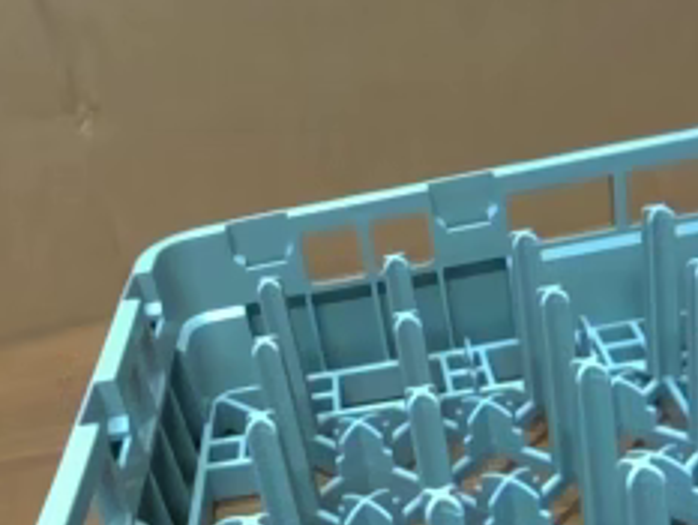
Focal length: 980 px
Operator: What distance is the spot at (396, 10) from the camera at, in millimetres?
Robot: 567 mm
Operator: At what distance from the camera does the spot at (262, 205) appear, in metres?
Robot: 0.611 m
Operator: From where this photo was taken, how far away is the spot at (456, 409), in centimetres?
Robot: 43.2 cm
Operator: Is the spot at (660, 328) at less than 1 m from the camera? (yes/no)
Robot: Yes
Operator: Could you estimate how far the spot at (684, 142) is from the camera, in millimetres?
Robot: 439 mm
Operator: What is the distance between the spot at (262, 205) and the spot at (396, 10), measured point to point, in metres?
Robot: 0.141 m
